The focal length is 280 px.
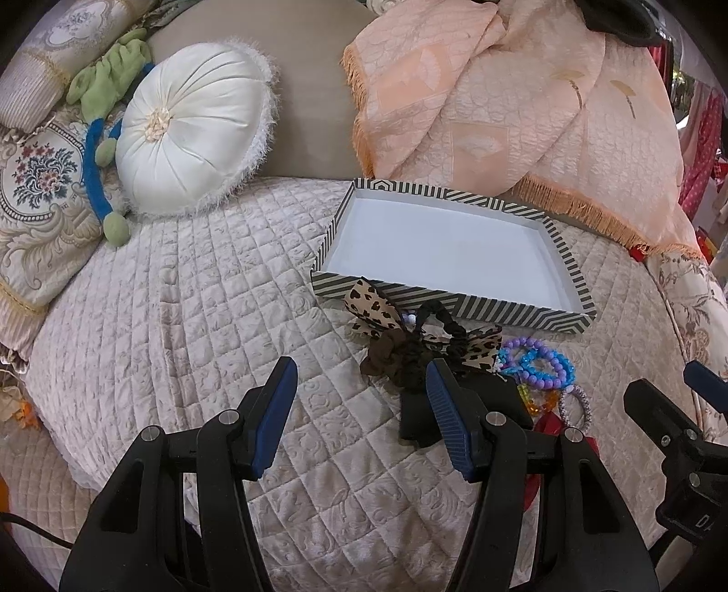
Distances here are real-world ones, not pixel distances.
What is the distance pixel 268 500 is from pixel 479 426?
0.602 ft

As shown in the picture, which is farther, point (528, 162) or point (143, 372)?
point (528, 162)

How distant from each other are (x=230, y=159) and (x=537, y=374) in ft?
1.688

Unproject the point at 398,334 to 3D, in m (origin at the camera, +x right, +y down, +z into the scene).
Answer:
(0.032, 0.029, 0.231)

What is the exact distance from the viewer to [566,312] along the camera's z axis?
240 millimetres

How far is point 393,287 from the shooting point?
26.2 centimetres

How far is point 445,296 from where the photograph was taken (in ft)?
0.848

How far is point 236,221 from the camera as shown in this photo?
41.2 centimetres

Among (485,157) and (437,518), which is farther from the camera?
(485,157)

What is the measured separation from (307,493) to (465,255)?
324 mm

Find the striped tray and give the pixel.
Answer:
(454, 308)

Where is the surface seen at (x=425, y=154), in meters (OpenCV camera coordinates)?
(0.114, -0.253, 0.437)

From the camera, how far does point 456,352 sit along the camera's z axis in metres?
0.204

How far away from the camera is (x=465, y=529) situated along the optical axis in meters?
0.149

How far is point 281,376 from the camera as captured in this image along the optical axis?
0.103 m

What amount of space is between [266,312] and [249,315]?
0.020 meters

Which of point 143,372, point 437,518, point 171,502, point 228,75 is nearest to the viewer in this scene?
point 171,502

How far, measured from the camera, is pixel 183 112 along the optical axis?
33.5cm
